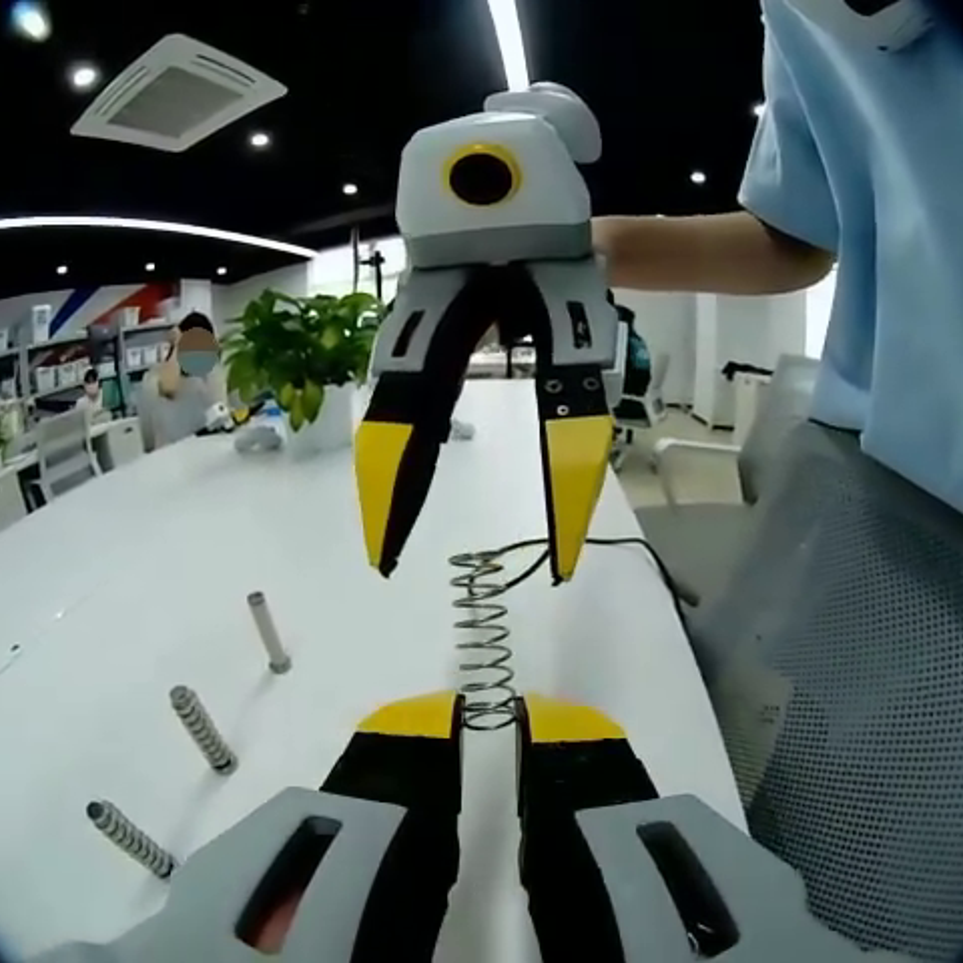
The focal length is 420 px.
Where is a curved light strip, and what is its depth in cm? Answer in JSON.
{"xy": [215, 235], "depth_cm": 349.4}
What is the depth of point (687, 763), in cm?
17.0
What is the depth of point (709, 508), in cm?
114.3
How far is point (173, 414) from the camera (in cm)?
120.6
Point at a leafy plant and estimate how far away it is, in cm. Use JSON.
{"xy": [295, 346], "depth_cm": 63.5}
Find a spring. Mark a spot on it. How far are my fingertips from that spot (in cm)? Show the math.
Where the fingertips would meet: pixel (508, 697), depth: about 11.6 cm
Spring: pixel (488, 691), depth: about 23.2 cm
Forward = object depth - fingertip depth = 23.2 - 11.6 = 11.6 cm
Right of the fingertips: about -0.8 cm
Down from the fingertips: about 5.5 cm
Straight-line distance = sqrt(forward^2 + right^2 + down^2) = sqrt(11.6^2 + (-0.8)^2 + 5.5^2) = 12.9 cm
